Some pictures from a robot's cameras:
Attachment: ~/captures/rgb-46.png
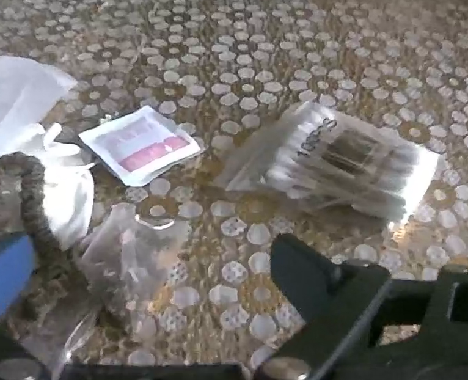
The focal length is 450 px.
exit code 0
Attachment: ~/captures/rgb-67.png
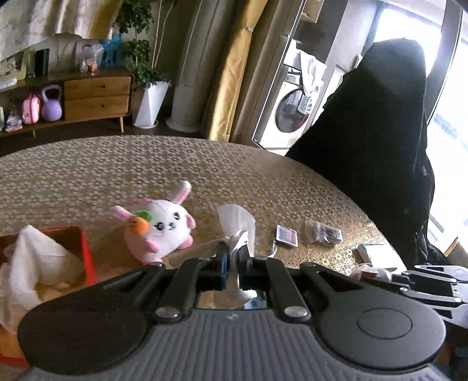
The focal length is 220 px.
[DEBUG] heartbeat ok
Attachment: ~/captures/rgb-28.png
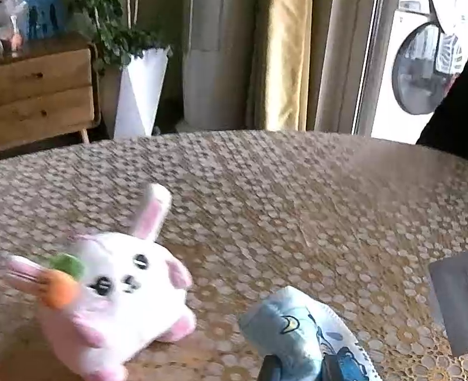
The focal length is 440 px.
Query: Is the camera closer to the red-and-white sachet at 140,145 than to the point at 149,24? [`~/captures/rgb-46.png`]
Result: Yes
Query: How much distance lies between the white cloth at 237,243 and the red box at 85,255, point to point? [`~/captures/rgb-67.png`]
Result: Approx. 0.220 m
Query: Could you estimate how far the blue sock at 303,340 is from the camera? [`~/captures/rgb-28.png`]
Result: Approx. 0.127 m
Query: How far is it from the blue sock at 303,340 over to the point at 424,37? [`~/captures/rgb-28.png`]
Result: Approx. 1.959 m
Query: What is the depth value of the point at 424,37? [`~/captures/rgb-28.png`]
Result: Approx. 1.747 m
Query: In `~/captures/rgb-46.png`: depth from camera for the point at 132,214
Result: Approx. 0.219 m
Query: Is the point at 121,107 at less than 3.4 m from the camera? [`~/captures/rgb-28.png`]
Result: Yes
